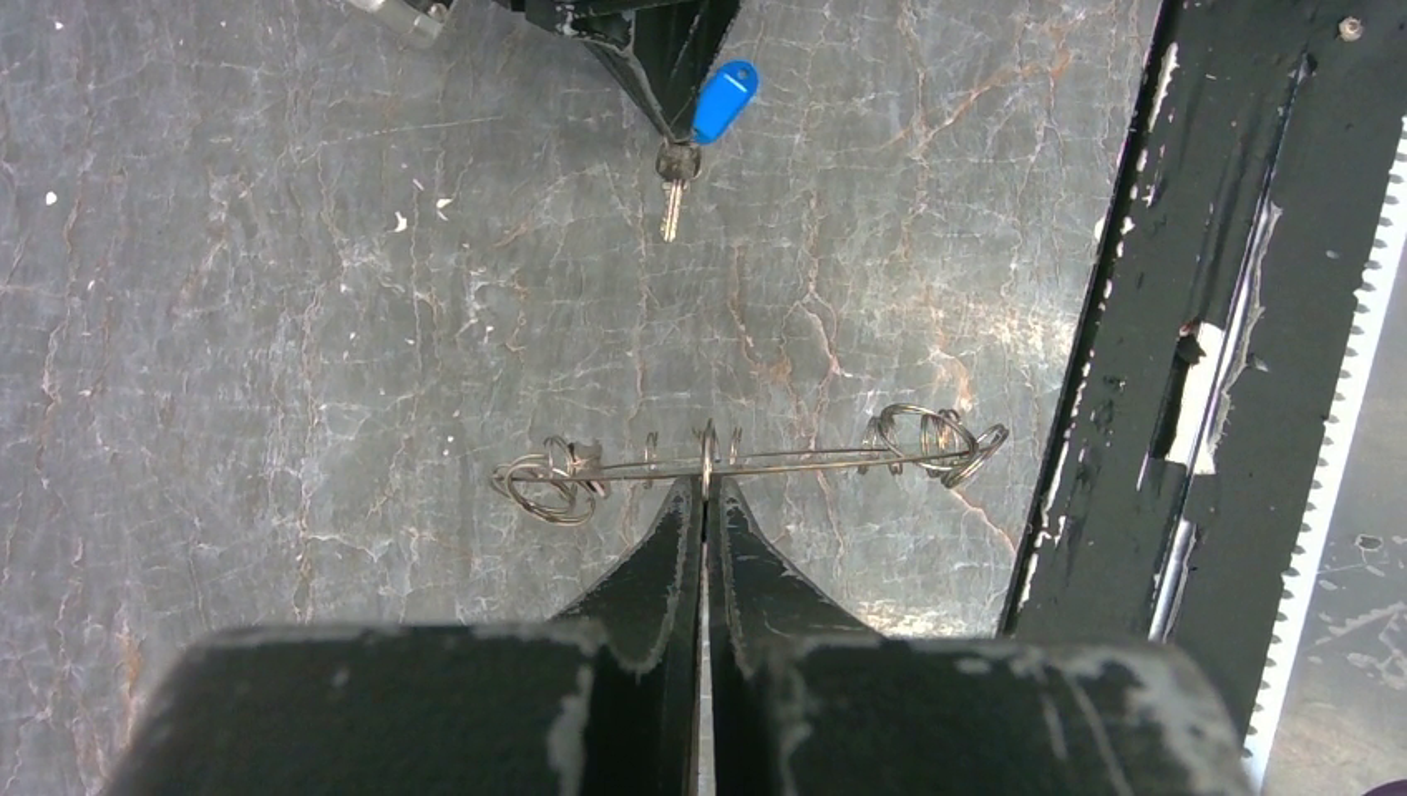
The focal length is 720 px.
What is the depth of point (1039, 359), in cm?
35.2
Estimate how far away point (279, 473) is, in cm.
37.8
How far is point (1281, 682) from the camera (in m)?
0.334
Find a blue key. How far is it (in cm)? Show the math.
Location: (730, 90)
Opposite edges: (693, 135), (750, 64)
Apparent size = sqrt((750 - 693)**2 + (135 - 64)**2) = 91 px
Actual size ~ 4.6 cm
Depth = focal length * actual size / apparent size = 720 * 4.6 / 91 = 36.4 cm
